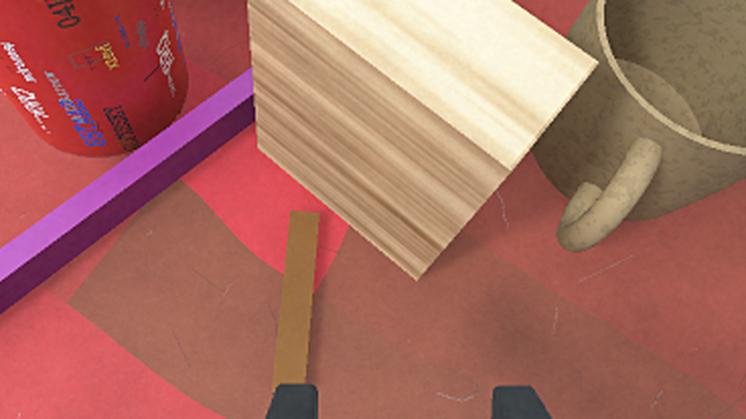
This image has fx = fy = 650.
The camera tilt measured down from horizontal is 69 deg.
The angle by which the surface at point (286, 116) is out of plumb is 0 deg.
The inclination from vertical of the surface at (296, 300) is 90 deg.
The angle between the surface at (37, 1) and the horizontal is 90 deg.
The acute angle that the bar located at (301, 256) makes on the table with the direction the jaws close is 87 deg.
